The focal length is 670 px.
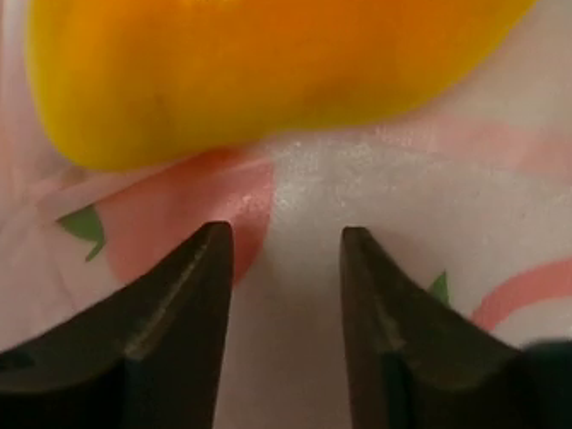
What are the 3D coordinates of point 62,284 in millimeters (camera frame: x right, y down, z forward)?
(-49, 15, 152)

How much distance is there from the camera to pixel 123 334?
0.09 meters

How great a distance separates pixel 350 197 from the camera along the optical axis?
0.15m

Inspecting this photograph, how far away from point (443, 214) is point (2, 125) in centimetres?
10.8

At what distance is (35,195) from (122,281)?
2.9 centimetres

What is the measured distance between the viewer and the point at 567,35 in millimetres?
153

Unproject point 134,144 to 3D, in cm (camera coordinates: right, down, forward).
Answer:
(-3.3, -1.6, 14.6)

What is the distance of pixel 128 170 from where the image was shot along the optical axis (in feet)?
0.50

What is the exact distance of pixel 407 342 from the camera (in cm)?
8.3

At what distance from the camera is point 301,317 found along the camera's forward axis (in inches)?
5.85

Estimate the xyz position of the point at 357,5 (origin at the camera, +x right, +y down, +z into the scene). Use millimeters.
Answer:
(16, -47, 146)

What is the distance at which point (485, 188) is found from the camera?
0.15 m

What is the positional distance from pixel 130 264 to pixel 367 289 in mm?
66

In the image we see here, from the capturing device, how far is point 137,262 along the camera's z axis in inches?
5.96

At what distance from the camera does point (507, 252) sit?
143 millimetres

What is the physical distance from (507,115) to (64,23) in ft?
0.33

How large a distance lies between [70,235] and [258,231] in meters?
0.04
